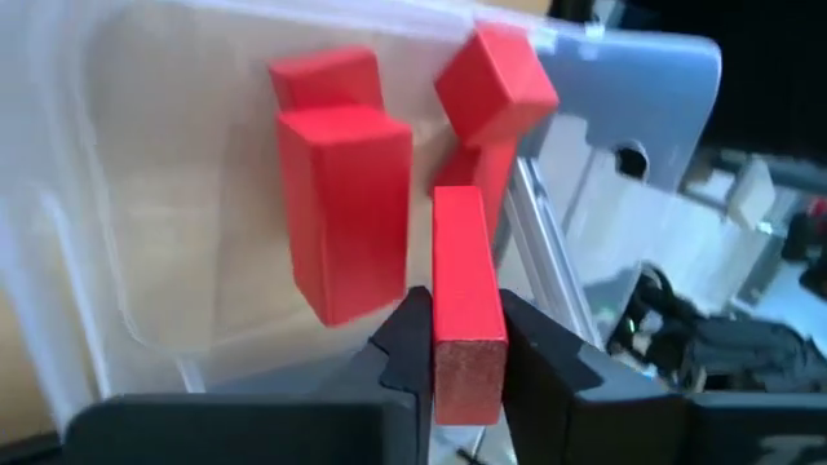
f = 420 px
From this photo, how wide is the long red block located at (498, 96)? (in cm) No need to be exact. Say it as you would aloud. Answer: four centimetres
